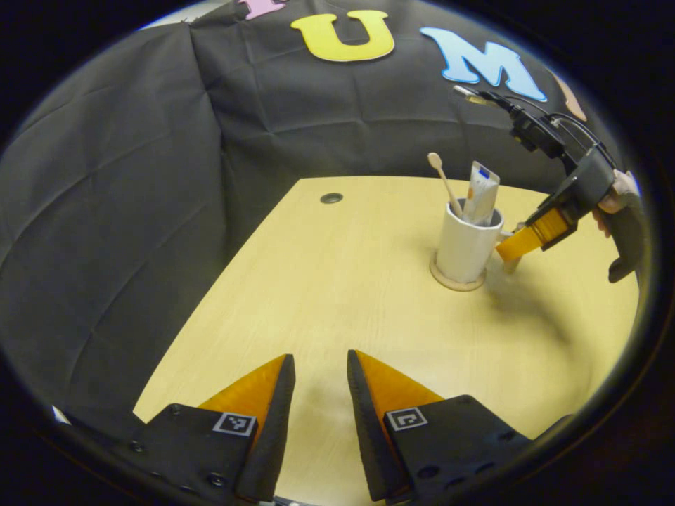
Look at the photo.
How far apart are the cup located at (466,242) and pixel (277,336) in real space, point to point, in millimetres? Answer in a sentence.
They're about 291 millimeters apart.
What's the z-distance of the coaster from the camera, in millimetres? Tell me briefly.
About 308 millimeters.
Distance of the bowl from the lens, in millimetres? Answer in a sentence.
This image doesn't seem to have a bowl in it.
